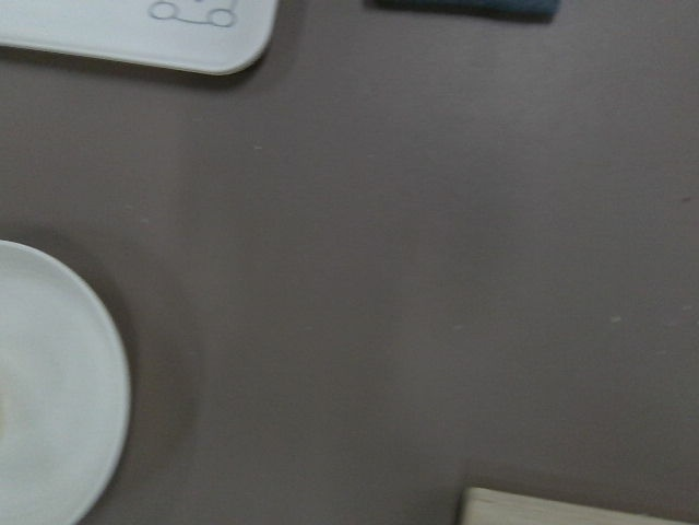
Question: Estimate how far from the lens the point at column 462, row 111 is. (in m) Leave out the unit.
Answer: 0.318

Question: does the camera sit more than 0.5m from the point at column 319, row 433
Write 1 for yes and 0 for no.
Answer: 0

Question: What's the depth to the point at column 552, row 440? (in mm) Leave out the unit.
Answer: 300

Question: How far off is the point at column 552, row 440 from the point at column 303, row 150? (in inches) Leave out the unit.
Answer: 9.3

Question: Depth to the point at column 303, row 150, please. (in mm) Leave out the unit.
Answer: 329

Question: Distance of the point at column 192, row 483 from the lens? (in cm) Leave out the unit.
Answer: 32.3

